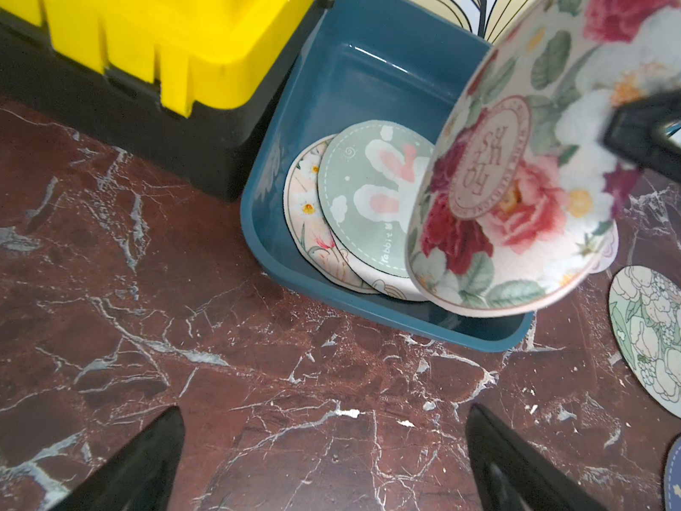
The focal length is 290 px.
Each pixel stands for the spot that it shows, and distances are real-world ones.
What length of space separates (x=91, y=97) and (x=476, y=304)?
0.933ft

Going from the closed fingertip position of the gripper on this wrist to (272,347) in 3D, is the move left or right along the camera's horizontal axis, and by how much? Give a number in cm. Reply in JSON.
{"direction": "left", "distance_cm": 5.3}

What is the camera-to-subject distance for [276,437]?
220mm

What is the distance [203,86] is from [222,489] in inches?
9.51

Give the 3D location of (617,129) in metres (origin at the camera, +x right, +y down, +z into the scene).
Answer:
(0.112, -0.048, 0.122)

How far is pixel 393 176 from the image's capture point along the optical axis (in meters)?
0.32

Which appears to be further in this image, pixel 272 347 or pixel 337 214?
pixel 337 214

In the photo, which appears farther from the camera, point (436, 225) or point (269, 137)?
point (269, 137)

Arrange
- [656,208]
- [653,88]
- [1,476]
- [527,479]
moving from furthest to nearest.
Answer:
[656,208], [1,476], [653,88], [527,479]

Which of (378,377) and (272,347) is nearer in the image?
(272,347)

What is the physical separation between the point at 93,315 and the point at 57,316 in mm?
23

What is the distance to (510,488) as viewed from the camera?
0.08 metres

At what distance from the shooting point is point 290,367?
23.9 cm

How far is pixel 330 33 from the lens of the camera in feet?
1.10

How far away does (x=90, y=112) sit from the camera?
0.681 feet

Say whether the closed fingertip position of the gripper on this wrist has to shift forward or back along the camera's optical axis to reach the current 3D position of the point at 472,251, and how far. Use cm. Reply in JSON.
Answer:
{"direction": "forward", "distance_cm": 7.7}

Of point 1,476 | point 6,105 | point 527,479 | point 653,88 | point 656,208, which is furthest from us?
point 656,208

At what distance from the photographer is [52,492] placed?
0.17 meters

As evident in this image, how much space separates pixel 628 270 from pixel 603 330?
11.0 centimetres

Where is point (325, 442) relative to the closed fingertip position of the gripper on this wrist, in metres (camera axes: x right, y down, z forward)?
(-0.007, 0.091, 0.134)

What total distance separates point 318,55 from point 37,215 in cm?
29.5

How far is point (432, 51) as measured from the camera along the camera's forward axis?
0.37 m

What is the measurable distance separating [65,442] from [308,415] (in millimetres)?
165

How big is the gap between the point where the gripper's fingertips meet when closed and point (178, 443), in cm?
4.8

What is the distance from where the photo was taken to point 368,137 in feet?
1.08

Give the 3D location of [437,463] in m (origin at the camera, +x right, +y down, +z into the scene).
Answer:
(0.082, 0.168, 0.252)

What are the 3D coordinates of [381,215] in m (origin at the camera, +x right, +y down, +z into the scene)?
(0.041, -0.039, 0.300)
